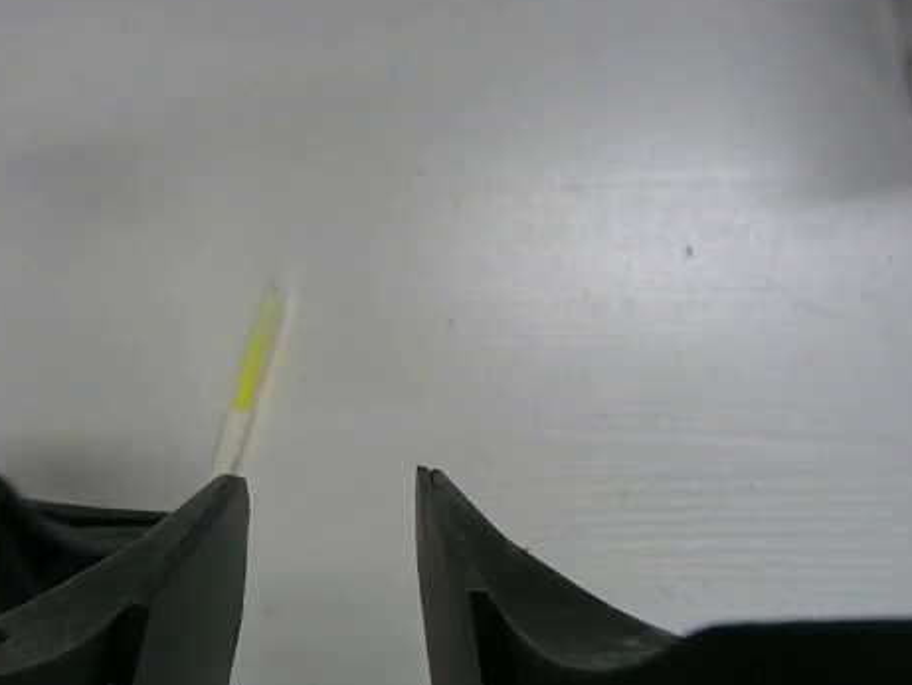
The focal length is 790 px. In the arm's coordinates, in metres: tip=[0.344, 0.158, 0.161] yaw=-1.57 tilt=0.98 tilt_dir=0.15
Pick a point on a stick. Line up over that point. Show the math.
Stick: pixel (252, 369)
Going straight down, the gripper lands at: (431, 474)
Error right in the picture ≈ -0.070 m
Error up in the picture ≈ 0.041 m
Picture right, in the arm's axes = (cos(yaw), sin(yaw)) = (cos(-1.57), sin(-1.57)) = (0.001, -1.000)
Picture up, in the arm's axes = (-sin(yaw), cos(yaw)) = (1.000, 0.001)
Move = error right · picture right + error up · picture up = -0.070 · (0.001, -1.000) + 0.041 · (1.000, 0.001) = (0.041, 0.070) m
Target = tip + move = (0.344, 0.158) + (0.041, 0.070) = (0.385, 0.228) m
Length of the move = √(0.041² + 0.070²) = 0.081 m
Already lined up (within 0.02 m)? 0.081 ≥ 0.02, so no
